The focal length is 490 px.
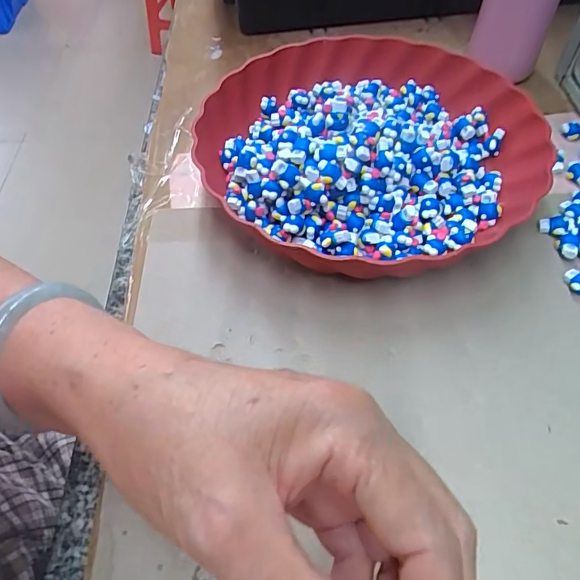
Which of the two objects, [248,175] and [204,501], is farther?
[248,175]

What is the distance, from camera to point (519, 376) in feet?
0.935

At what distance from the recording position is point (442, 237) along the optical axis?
0.330m

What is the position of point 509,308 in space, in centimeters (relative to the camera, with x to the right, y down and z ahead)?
(14.2, 1.2, 31.5)

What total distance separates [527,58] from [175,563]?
510 mm

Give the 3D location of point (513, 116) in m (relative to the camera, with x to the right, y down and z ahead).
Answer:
(0.174, -0.135, 0.378)

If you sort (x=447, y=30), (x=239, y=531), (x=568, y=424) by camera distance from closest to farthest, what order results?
1. (x=239, y=531)
2. (x=568, y=424)
3. (x=447, y=30)

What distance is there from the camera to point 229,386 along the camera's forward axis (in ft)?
0.471

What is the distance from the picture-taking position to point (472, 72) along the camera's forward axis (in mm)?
406

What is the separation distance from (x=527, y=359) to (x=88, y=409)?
249 millimetres

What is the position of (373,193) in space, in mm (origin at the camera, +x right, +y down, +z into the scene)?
(56, -64, 322)

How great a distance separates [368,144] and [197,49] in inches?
11.67

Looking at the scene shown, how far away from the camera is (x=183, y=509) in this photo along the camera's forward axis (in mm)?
129

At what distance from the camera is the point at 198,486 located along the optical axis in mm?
129

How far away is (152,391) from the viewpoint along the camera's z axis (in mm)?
143

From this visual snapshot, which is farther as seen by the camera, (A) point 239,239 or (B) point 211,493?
(A) point 239,239

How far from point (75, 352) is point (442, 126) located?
333mm

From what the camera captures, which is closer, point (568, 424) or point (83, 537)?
point (83, 537)

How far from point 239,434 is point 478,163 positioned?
319 millimetres

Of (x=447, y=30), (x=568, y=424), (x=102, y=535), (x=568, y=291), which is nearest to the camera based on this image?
(x=102, y=535)

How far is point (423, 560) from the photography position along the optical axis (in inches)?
4.81

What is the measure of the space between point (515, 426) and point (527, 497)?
0.037m

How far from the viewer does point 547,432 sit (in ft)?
0.862
